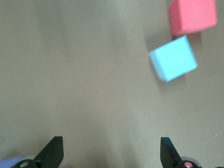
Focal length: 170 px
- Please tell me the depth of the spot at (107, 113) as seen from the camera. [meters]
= 0.369
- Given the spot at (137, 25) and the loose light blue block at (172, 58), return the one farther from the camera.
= spot at (137, 25)
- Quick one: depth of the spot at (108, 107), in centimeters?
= 36.7
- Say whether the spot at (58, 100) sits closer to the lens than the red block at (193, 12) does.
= no
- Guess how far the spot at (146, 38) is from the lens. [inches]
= 13.6
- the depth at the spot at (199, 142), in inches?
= 14.4
